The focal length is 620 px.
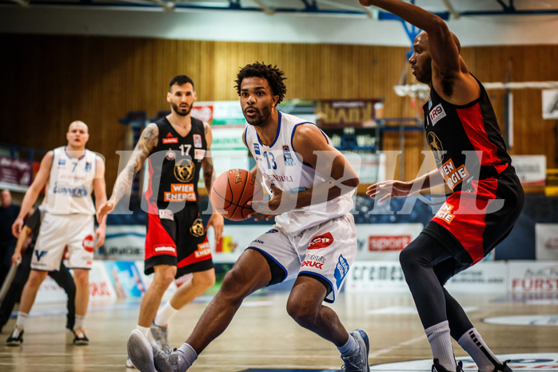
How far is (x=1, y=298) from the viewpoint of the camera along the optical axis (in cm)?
1030

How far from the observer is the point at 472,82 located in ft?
11.6

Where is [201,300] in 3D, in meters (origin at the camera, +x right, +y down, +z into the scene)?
(-1.72, 2.55, 13.72)

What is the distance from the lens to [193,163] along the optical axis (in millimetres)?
5867

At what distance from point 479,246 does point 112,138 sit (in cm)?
2096

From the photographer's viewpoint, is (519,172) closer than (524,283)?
No

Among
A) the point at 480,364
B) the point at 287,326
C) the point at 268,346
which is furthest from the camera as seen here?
the point at 287,326

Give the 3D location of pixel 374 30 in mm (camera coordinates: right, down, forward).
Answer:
(3465, -5625, 22344)

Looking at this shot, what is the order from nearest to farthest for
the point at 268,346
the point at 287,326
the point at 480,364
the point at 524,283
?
the point at 480,364 < the point at 268,346 < the point at 287,326 < the point at 524,283

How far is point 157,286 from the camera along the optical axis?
5250 millimetres

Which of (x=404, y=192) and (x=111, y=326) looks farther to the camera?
(x=111, y=326)

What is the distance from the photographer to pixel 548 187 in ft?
67.1

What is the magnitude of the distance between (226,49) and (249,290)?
65.9ft

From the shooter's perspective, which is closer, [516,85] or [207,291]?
[207,291]

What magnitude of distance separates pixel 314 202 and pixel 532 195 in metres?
17.0

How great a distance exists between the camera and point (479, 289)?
1595 cm

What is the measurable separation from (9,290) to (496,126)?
679 centimetres

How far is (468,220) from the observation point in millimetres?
3521

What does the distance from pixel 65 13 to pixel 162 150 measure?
19514mm

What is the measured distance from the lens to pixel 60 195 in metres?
7.24

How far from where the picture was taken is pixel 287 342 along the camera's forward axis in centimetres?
648

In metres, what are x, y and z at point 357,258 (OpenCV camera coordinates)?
(2.22, 2.03, 17.39)

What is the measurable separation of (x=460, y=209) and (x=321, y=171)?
0.91 m
